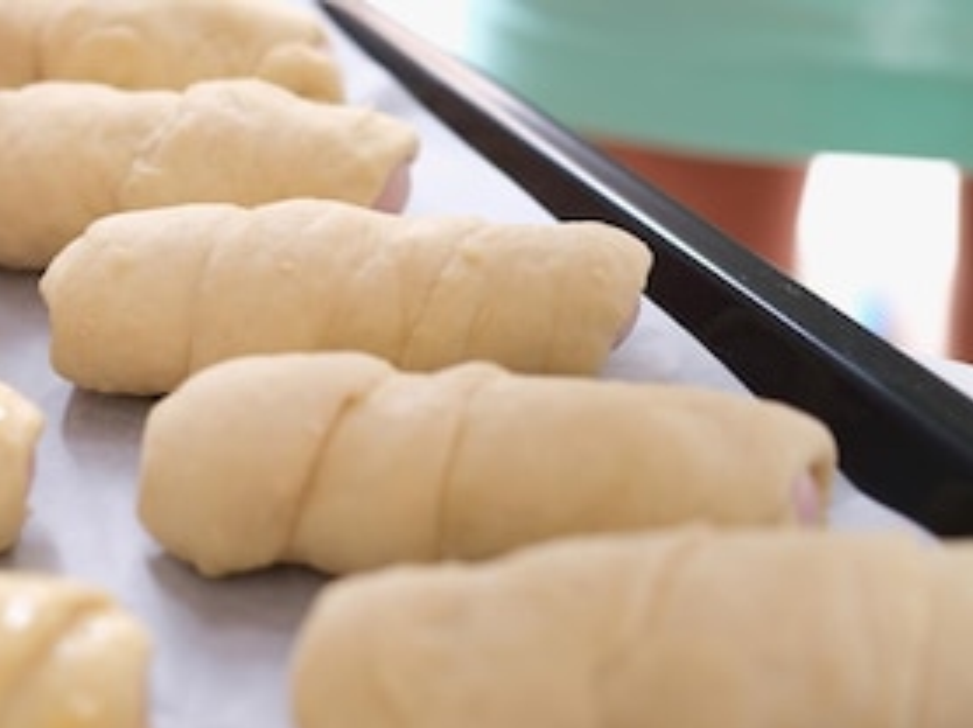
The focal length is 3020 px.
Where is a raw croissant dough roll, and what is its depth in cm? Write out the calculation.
Pixel: (456, 463)
Edge pixels: (141, 470), (834, 456)
Span in the image = sqrt((834 - 141)^2 + (470 - 456)^2) = 693 px
Physical span ≈ 11.4 cm
Distance from the camera = focal length * physical span / span in the image = 3020 * 11.4 / 693 = 49.7 cm
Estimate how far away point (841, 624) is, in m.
0.426
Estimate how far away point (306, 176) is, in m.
0.637
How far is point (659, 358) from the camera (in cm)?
57.9
